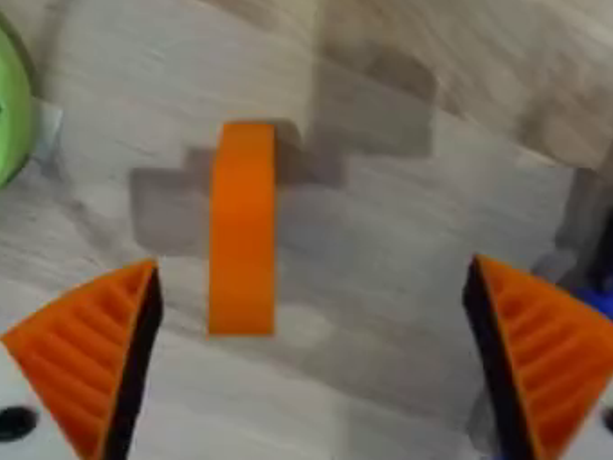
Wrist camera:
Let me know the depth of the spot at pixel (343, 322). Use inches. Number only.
11.6
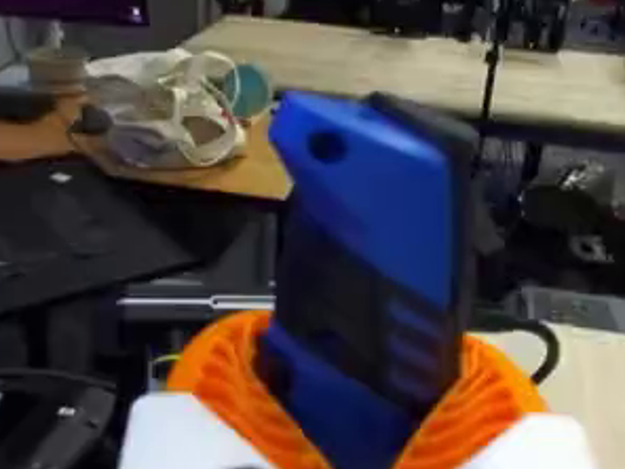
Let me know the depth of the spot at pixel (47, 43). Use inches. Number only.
70.2
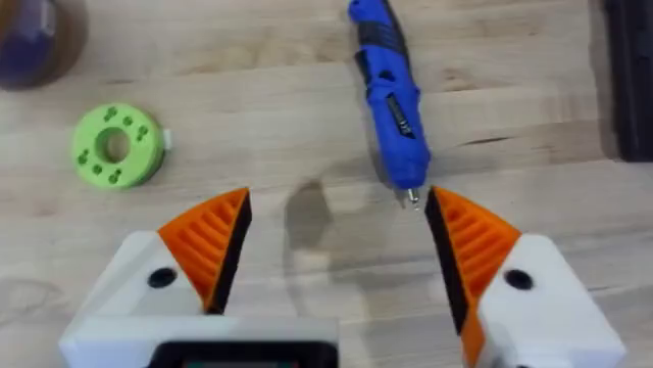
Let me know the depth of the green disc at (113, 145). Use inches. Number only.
15.9
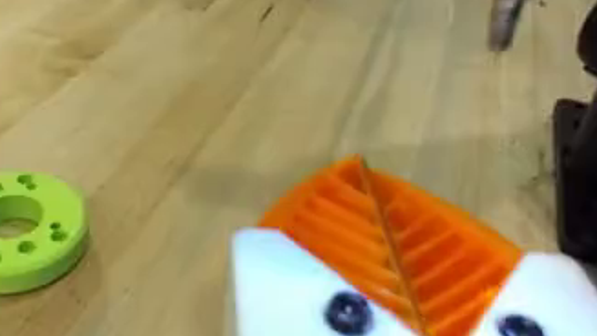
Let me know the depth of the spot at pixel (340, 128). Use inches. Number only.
20.9
